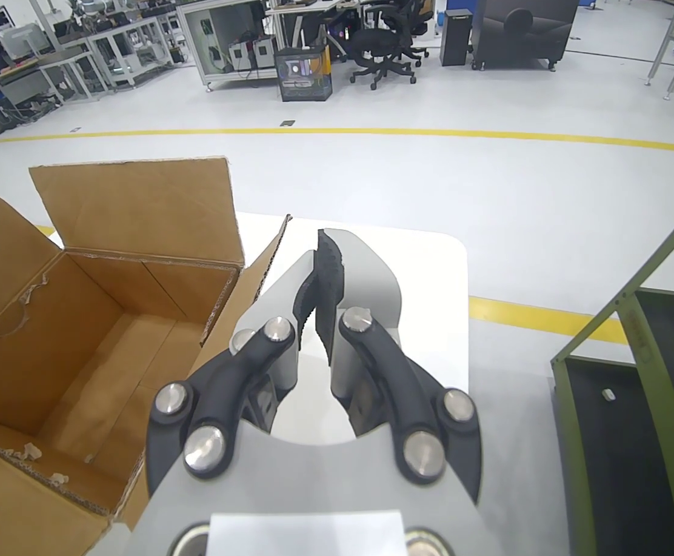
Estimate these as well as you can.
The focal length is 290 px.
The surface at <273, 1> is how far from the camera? 98.4 inches
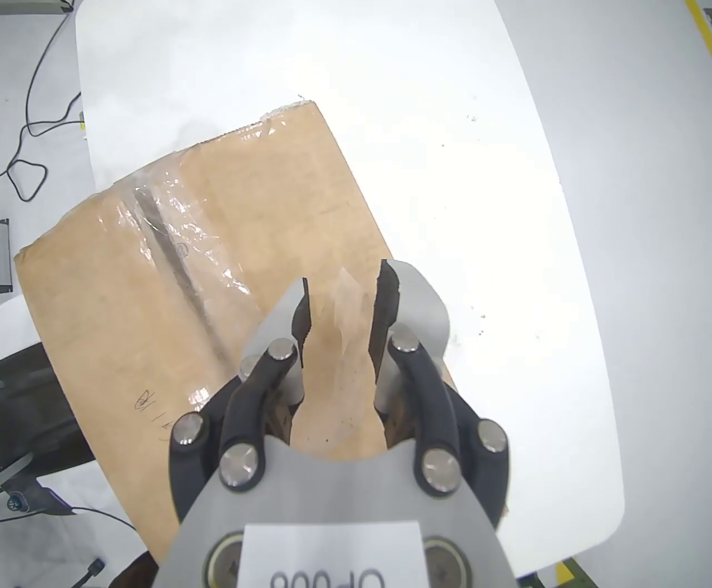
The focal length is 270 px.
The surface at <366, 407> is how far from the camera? 6.5 inches
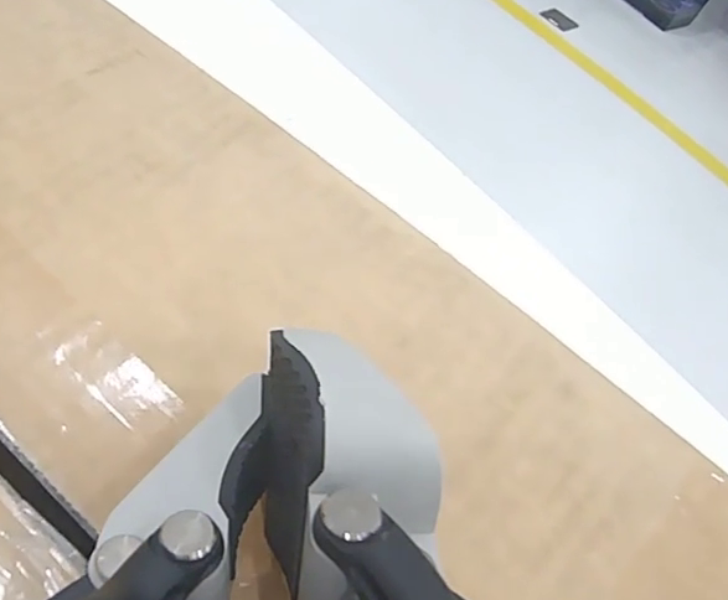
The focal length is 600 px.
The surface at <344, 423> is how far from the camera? 3.7 inches
